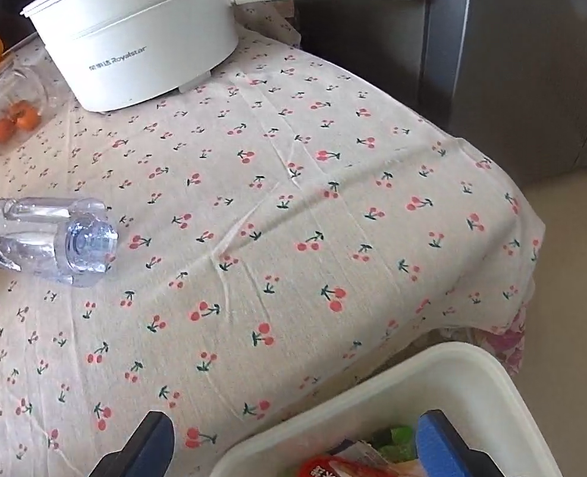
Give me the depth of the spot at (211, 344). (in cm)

Around 19.3 centimetres

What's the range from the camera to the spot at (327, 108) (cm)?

Around 31.5 centimetres

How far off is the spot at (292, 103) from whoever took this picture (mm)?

Around 327 millimetres

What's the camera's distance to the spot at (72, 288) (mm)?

Around 235 millimetres

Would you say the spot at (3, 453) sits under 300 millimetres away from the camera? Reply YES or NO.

YES

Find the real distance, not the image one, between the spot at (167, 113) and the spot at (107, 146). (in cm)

Around 7.0 centimetres

